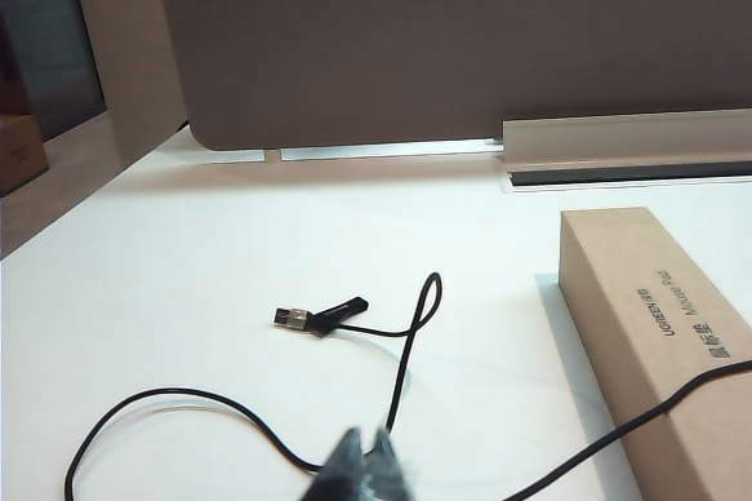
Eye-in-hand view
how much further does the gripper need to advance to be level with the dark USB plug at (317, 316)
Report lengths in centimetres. 28.0cm
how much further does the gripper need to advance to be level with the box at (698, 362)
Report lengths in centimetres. 14.9cm
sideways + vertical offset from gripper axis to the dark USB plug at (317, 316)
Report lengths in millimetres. Left by 73mm, down by 205mm
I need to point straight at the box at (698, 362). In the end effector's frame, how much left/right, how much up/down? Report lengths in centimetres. Right by 14.0cm, down by 12.3cm
